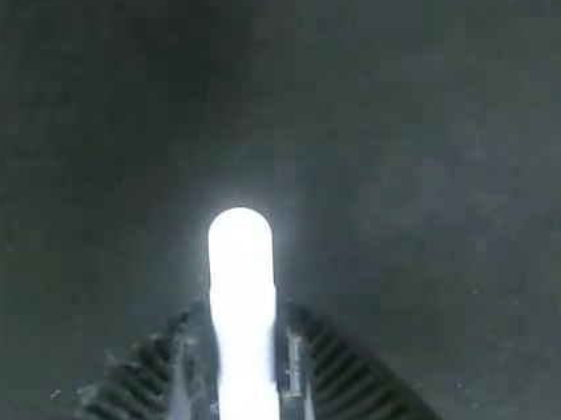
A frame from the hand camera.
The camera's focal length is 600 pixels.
depth from camera for the white pen near 239,266
Options: 42.8cm | 22.8cm | 12.1cm
12.1cm
Tell me the distance from the viewpoint to the point at 461,31.
Options: 12.0cm | 3.9cm | 5.7cm | 8.3cm
12.0cm
So how far away from us is the point at 99,237 in this picture?
Options: 25.5cm | 13.8cm | 7.5cm | 4.0cm
13.8cm
Is the distance from the camera to the point at 69,371 greater than the distance to the point at 0,142?
Options: Yes | No
Yes
From the camera, how far is the point at 226,125?
Options: 6.2cm | 12.8cm
12.8cm
i need the depth for the point at 13,77
Options: 24.7cm | 12.6cm
12.6cm
Tell me the distance from the viewpoint to the point at 448,258.
Options: 6.5cm | 13.7cm
13.7cm
How much is the distance from the white pen near 239,266 to the point at 461,31?
Options: 4.3cm | 6.4cm
6.4cm
